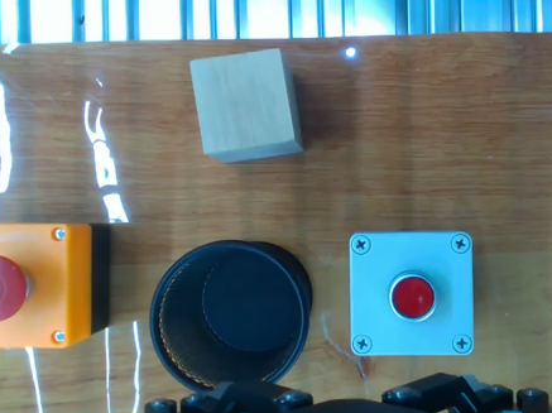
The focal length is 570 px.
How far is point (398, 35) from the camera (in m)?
0.423
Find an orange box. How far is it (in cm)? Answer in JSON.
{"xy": [60, 251], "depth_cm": 35.5}
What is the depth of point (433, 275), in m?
0.339
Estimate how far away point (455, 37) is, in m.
0.423
